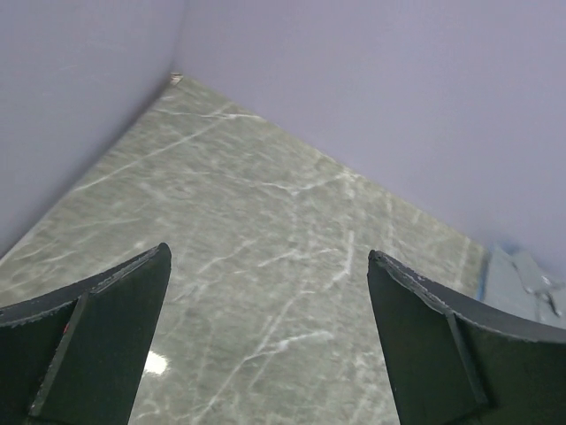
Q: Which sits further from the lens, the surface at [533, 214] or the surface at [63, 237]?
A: the surface at [533, 214]
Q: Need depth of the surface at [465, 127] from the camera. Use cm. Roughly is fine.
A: 66 cm
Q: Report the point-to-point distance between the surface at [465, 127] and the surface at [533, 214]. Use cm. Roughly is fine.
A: 28 cm
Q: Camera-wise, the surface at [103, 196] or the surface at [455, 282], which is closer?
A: the surface at [103, 196]
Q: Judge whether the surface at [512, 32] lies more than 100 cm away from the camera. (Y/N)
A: N
